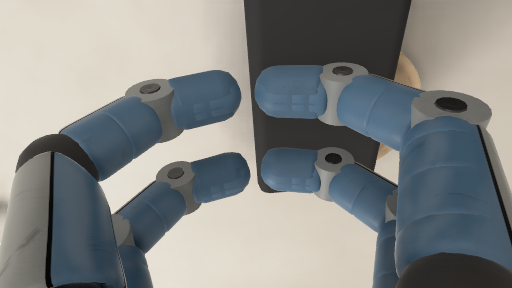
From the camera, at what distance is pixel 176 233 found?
0.317 meters

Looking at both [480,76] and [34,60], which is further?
[480,76]

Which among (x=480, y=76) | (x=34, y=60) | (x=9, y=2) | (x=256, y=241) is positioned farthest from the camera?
(x=256, y=241)

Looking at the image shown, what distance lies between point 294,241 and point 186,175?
24.4 cm

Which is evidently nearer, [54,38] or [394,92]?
[394,92]

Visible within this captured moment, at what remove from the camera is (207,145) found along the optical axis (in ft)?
0.832

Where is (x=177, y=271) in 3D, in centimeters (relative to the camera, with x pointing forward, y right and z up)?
(35.7, -9.1, -14.8)

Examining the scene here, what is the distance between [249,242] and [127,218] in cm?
24.4

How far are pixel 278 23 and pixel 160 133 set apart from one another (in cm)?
8.2

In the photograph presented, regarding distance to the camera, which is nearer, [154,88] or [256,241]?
[154,88]

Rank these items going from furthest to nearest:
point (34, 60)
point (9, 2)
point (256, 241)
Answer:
point (256, 241), point (34, 60), point (9, 2)

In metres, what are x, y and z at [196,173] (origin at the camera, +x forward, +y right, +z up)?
(0.121, -0.023, -0.012)

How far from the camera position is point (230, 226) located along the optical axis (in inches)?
12.39

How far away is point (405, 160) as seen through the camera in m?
0.070

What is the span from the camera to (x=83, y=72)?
8.35 inches

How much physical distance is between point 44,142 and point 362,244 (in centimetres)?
33.7

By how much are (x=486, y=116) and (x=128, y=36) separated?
0.649 feet

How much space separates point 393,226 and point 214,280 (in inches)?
12.76

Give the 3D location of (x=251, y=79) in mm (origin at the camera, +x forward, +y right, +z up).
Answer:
(164, -2, 35)

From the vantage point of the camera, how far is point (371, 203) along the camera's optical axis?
0.344ft

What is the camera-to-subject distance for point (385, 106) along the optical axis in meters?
0.085

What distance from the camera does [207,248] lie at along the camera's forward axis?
1.097ft

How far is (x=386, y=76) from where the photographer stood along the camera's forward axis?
162 mm
